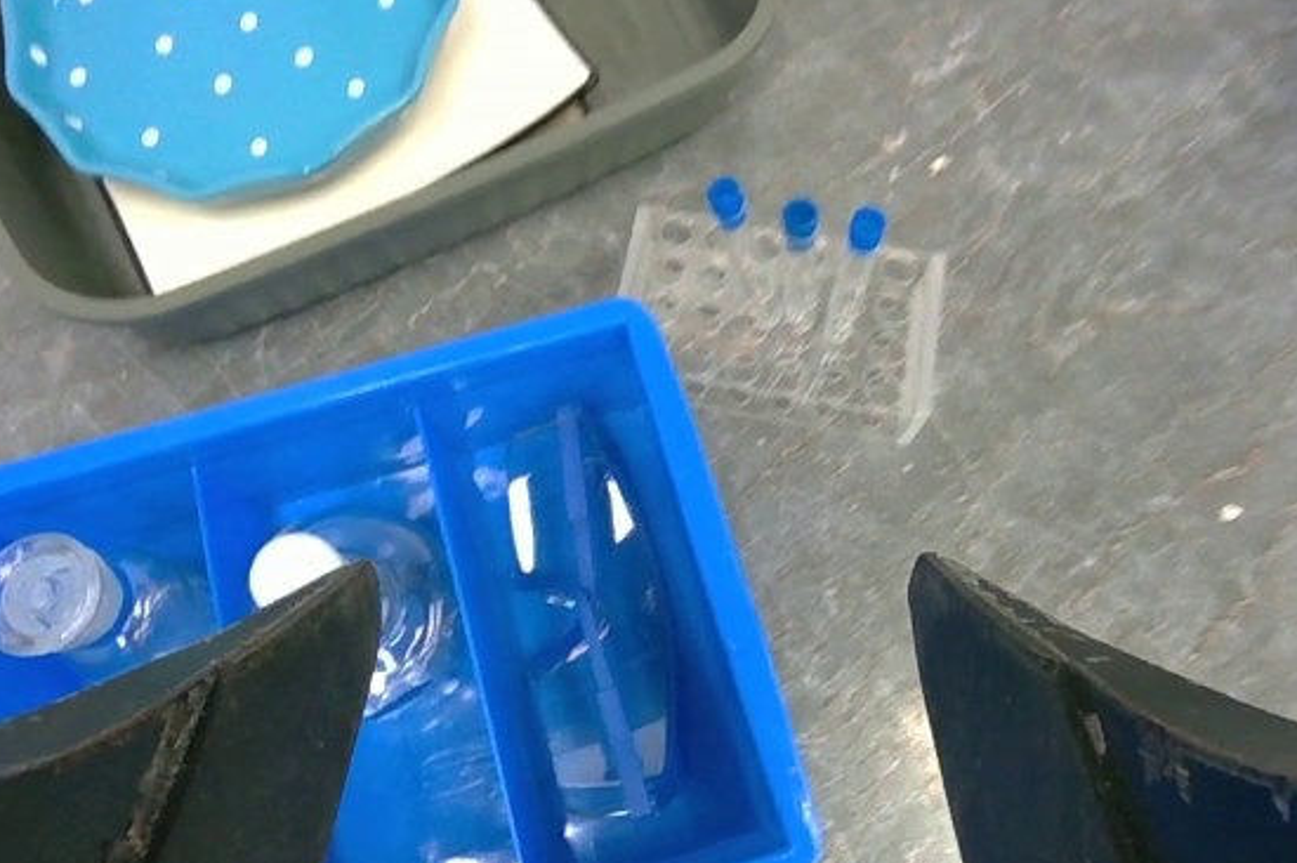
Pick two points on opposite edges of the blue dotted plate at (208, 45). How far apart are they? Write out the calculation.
True size ~ 18.4 cm
Opposite edges: (5, 49), (435, 49)
Apparent size = 435 - 5 = 430 px
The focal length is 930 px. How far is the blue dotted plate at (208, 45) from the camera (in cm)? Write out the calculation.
Distance = focal length * true size / apparent size = 930 * 18.4 / 430 = 39.8 cm
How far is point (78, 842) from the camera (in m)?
0.07
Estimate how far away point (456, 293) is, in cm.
42.3
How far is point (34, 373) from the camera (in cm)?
41.3
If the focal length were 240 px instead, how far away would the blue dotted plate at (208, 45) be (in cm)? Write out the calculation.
Distance = focal length * true size / apparent size = 240 * 18.4 / 430 = 10.3 cm
